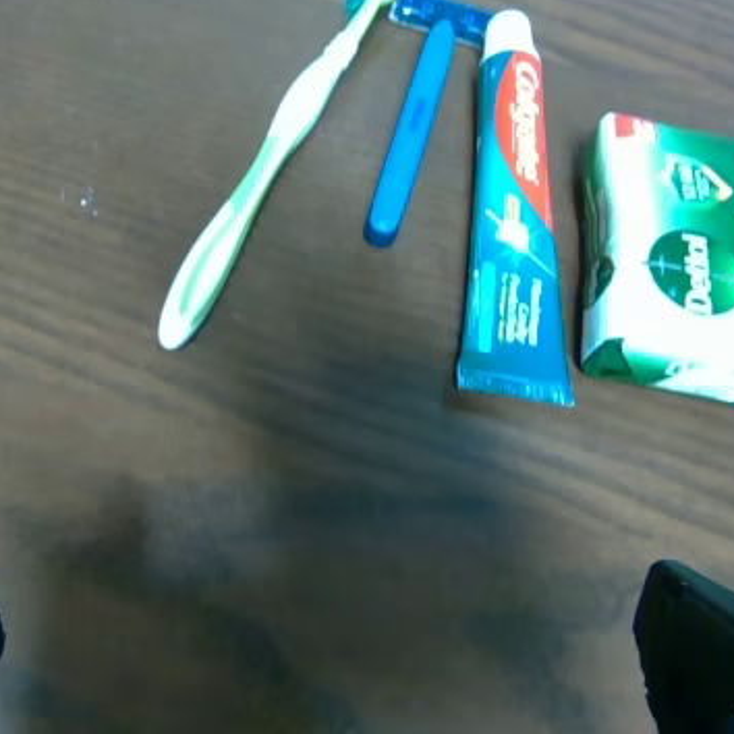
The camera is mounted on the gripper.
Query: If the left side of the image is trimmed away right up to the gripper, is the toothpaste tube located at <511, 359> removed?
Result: no
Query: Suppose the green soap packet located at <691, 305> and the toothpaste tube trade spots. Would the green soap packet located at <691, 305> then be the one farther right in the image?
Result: no
